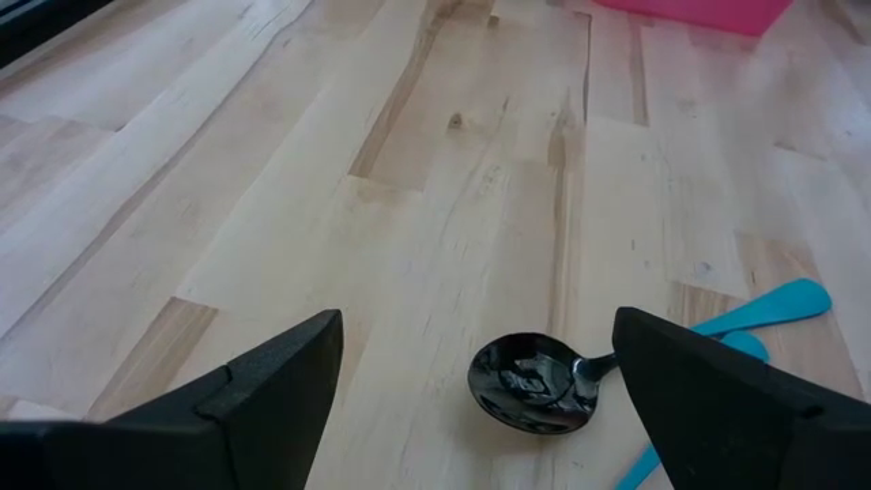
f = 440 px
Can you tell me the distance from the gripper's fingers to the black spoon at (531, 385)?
2.3 inches
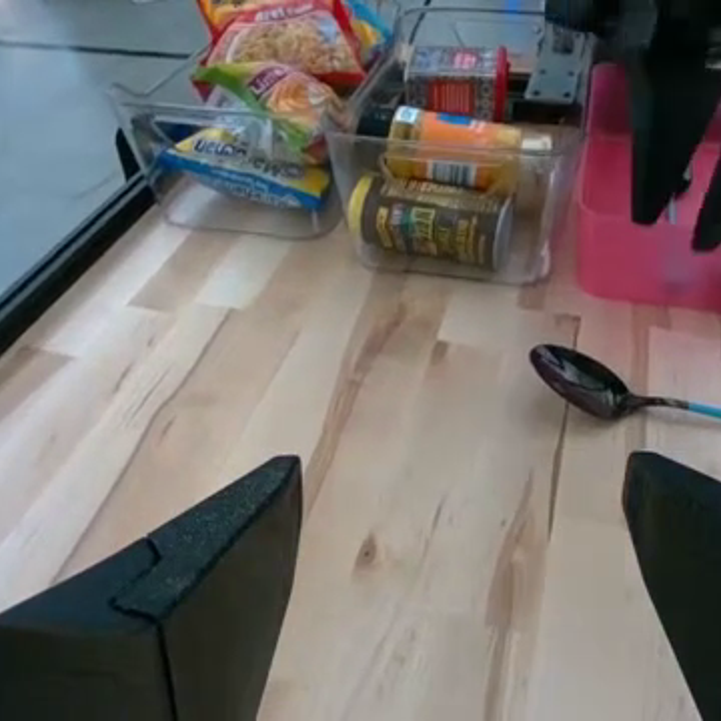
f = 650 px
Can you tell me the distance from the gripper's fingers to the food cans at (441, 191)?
14.0 inches
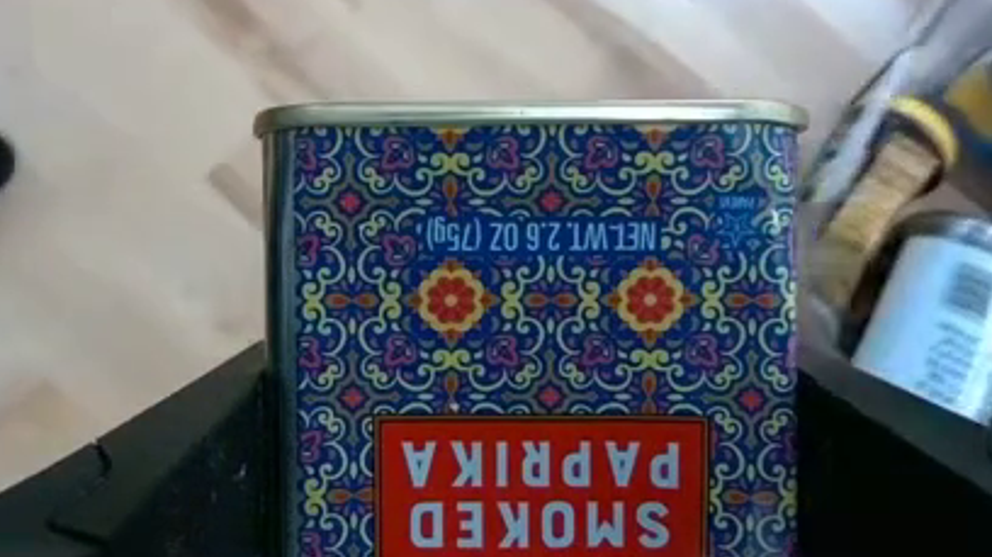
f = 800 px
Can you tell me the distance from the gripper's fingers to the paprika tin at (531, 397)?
0.8 inches
